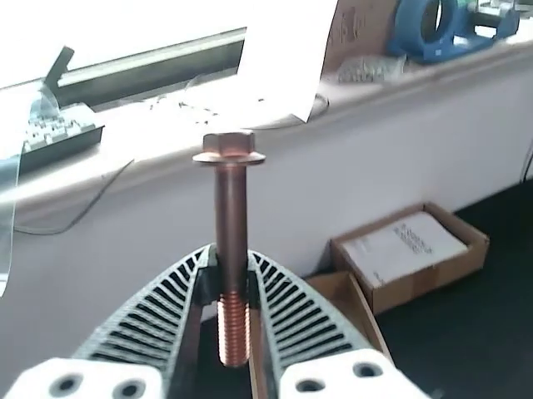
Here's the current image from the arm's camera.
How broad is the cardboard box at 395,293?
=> 133 mm
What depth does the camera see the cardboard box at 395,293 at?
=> The cardboard box at 395,293 sits about 510 mm away.
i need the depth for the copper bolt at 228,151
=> 115 mm.
